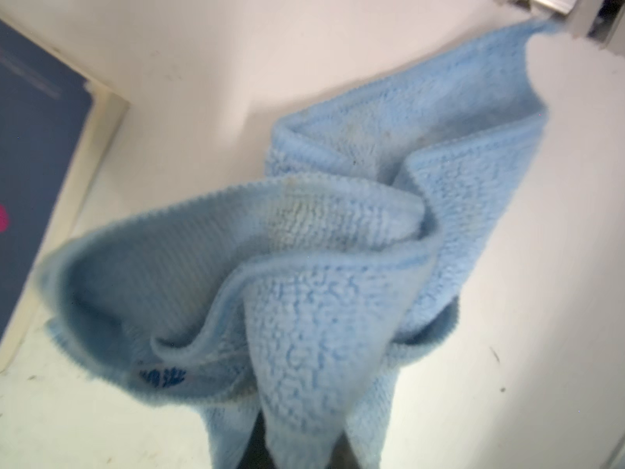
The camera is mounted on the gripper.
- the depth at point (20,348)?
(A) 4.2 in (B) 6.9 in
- A
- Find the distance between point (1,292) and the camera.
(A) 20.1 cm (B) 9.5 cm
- B
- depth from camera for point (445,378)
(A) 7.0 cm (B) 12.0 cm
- B
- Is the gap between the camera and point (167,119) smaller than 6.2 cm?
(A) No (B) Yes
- A
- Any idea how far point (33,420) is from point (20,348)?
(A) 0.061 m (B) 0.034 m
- B
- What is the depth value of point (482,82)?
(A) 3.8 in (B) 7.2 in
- A
